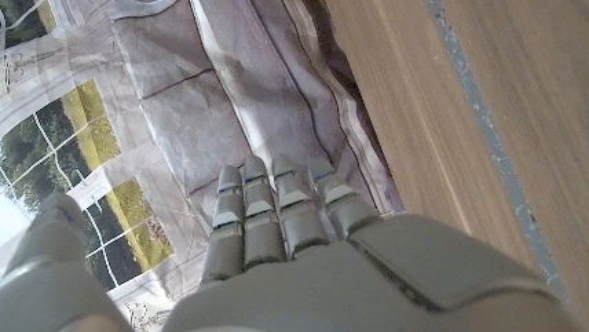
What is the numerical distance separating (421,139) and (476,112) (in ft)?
0.376

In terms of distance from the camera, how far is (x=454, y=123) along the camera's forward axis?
1.126 ft

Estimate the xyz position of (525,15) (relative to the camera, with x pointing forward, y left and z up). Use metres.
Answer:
(0.236, -0.142, 0.086)

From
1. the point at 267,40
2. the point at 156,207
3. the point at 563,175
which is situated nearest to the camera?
the point at 563,175

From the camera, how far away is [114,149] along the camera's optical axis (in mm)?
485

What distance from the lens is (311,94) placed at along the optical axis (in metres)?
0.568

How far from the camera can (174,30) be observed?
22.88 inches

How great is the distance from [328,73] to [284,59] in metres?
0.083

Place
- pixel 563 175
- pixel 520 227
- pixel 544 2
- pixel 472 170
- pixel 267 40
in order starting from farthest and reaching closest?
1. pixel 267 40
2. pixel 472 170
3. pixel 520 227
4. pixel 563 175
5. pixel 544 2

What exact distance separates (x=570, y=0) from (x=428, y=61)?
5.76 inches

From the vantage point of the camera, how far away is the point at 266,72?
56.7 centimetres

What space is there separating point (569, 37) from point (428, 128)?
182 millimetres

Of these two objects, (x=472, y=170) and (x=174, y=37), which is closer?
(x=472, y=170)

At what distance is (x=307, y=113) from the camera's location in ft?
1.860

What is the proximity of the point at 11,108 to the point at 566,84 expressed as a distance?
0.736 metres

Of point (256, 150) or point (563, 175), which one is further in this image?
point (256, 150)

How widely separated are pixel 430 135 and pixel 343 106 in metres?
0.215

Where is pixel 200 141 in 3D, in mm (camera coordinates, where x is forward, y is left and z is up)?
(526, 168, 40)

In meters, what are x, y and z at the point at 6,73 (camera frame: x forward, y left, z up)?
(0.521, 0.564, 0.170)

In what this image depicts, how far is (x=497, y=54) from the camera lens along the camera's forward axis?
266 millimetres

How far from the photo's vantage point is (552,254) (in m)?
0.276

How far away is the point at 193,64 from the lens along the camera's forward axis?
55.6cm

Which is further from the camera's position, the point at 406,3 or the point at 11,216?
the point at 11,216
